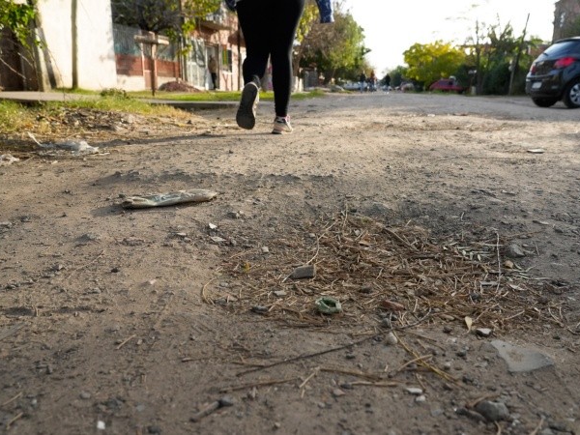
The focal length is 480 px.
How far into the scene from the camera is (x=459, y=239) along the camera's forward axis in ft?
6.28

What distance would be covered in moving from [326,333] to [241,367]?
276mm

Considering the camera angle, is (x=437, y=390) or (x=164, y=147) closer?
(x=437, y=390)

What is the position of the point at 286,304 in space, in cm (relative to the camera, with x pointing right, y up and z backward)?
(-1, -27, -149)

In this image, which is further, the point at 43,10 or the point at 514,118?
the point at 43,10

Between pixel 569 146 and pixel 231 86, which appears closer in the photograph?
pixel 569 146

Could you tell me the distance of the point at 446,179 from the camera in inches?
100

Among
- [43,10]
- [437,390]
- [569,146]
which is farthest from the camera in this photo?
[43,10]

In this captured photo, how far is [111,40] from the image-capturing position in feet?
46.7

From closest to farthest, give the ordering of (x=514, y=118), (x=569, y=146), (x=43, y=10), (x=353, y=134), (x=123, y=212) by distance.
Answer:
(x=123, y=212)
(x=569, y=146)
(x=353, y=134)
(x=514, y=118)
(x=43, y=10)

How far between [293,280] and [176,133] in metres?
3.12

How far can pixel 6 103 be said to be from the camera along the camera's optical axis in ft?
18.8

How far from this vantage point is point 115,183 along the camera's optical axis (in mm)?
2610

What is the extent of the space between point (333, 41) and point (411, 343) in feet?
113

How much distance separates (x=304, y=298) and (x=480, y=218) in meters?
0.98

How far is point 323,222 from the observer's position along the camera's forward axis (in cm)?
208

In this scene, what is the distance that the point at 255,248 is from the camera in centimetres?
186

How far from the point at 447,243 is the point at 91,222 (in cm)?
148

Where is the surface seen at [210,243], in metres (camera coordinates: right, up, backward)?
(-0.31, -0.10, -1.88)

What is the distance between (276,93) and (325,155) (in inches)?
46.2

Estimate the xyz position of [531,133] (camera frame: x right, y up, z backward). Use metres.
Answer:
(2.21, 0.77, -4.25)

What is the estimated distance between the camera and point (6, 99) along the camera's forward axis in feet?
21.0

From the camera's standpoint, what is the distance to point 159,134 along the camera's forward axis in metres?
4.36
